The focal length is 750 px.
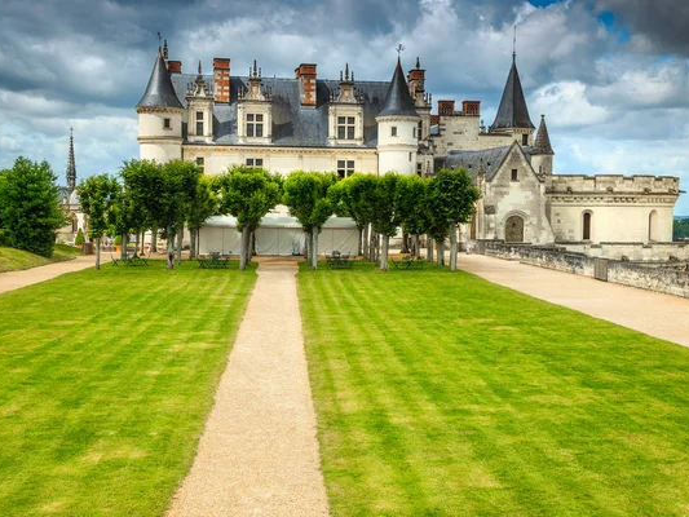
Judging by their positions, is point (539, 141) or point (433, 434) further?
point (539, 141)

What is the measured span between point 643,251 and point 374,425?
169 feet

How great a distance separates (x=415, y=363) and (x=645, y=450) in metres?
5.60

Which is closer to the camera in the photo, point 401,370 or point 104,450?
point 104,450

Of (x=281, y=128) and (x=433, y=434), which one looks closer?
(x=433, y=434)

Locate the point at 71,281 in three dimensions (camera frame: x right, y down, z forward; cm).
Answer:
(-1027, 85, 2848)

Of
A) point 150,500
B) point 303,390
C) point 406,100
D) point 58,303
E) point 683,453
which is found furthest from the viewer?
point 406,100

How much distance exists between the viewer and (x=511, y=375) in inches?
533

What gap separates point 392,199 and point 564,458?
2541 cm

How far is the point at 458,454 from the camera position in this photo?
938 cm

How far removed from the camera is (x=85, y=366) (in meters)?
14.1

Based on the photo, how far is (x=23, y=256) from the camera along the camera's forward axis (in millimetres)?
37006

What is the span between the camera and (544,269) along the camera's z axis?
36.0 m

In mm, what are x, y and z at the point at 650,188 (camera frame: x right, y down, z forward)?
(24153, -5555, 58687)

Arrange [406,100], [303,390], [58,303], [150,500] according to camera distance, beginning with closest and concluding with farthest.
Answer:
[150,500] → [303,390] → [58,303] → [406,100]

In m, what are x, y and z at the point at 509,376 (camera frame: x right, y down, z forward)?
(2.98, 2.13, 13.44)

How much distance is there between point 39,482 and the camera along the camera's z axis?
8.41 meters

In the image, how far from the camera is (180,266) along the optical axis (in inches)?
1409

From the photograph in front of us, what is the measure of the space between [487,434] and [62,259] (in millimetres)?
35925

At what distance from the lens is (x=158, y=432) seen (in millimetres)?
10208

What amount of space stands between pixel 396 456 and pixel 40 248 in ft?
114

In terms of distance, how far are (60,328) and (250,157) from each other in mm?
34071

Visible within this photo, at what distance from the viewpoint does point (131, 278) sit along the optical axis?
2972cm
